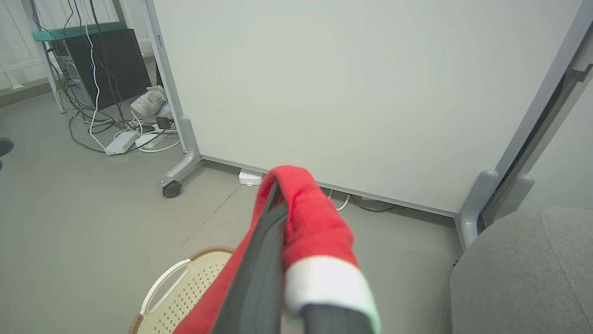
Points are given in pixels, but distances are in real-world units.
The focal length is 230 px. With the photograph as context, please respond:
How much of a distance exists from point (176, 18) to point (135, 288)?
0.725m

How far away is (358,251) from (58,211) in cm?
102.1

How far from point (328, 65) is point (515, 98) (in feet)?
1.317

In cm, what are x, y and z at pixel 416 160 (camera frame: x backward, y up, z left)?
(-59.9, 1.2, -32.3)

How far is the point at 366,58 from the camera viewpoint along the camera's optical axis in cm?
50.9

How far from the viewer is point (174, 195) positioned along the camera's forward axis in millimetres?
816

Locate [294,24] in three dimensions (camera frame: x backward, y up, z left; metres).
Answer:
(-0.523, 0.328, 0.000)

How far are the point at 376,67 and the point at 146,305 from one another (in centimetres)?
65.0

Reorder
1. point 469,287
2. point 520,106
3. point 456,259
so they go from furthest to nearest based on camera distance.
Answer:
point 456,259
point 520,106
point 469,287

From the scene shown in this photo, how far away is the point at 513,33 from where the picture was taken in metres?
0.394

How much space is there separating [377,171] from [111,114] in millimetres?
1657

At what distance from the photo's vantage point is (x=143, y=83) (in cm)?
166.6

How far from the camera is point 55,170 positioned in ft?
3.126

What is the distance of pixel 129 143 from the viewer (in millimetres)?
1098

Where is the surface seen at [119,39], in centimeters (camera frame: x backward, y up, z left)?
(-139.1, 80.2, 111.6)

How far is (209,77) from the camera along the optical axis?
69.0 centimetres

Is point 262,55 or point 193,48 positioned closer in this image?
point 262,55

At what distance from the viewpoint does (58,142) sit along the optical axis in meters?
1.156

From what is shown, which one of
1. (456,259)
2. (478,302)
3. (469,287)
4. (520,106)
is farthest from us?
(456,259)

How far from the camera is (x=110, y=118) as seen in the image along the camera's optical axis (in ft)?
4.443

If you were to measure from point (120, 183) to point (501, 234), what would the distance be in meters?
1.149

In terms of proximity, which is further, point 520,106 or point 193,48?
point 193,48
